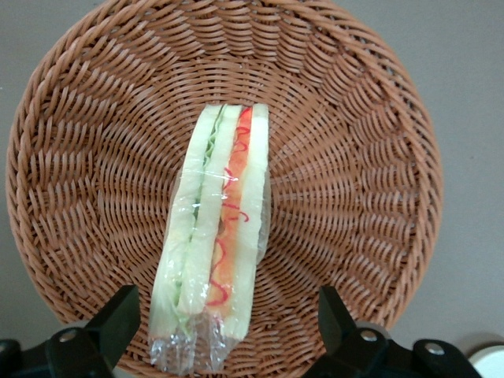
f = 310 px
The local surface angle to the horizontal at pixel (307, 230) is 3 deg.
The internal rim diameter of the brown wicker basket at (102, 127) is 10.7 inches.
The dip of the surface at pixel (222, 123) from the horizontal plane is 49 deg.
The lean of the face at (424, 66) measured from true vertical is 90 deg.
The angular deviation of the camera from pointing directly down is 11 deg.
